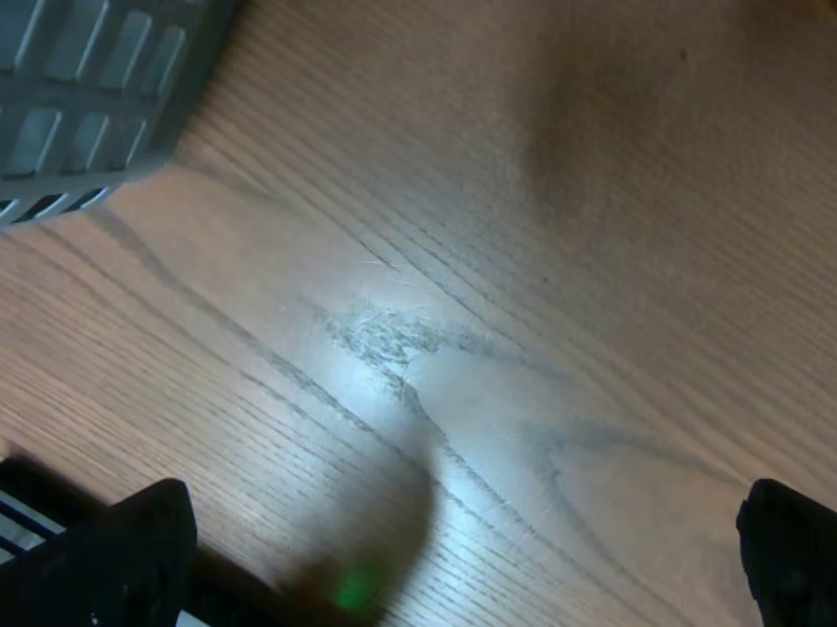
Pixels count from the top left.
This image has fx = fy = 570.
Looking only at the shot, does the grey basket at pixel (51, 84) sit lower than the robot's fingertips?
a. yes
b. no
b.
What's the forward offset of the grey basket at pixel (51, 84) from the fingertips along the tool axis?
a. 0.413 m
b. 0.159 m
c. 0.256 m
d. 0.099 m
d.
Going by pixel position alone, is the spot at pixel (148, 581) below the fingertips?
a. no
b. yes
b.
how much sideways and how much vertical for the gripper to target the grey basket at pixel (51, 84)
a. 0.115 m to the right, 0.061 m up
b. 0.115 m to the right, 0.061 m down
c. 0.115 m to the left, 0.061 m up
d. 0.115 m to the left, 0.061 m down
c.
